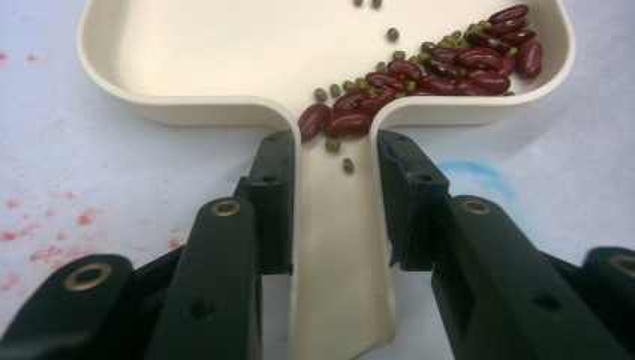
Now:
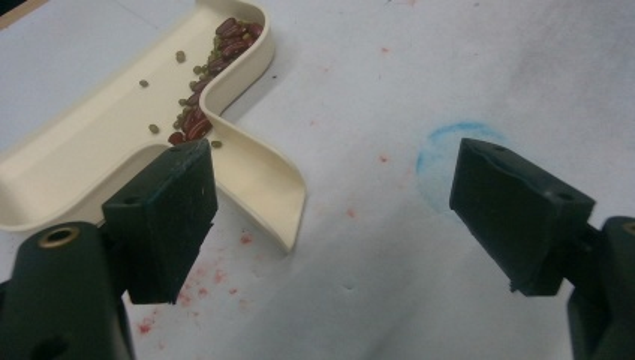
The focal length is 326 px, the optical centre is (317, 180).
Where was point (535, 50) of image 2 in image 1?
[582, 92]
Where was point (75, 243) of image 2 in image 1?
on the gripper
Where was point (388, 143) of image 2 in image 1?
hidden
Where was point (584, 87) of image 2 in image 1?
[619, 161]
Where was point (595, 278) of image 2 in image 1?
on the gripper
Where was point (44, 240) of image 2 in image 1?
on the gripper
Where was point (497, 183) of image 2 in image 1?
on the gripper
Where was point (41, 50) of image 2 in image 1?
out of view
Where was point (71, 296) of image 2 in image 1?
on the gripper
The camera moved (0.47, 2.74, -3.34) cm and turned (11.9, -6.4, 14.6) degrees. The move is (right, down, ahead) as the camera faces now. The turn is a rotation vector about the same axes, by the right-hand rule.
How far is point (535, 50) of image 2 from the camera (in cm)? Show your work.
Same point in image 1: (582, 92)
Lens distortion: small
With the camera's turn undone = (582, 92) rotated by (-11.9, 6.4, -14.6) degrees = (606, 86)
Parallax in x = 606 - 535 = 71 px
Pixels from centre = 606 - 317 = 289 px
Depth = (focal length * move right - pixels from centre * move ahead) / parallax = (326 * 0.47 - 289 * (-3.34)) / 71 = (153.22 - (-965.26)) / 71 = 1118.48 / 71 = 15.8 cm
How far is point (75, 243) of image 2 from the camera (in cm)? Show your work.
Same point in image 1: it moves with the camera, so can't triangulate
Depth by eye ~ 6.5 cm
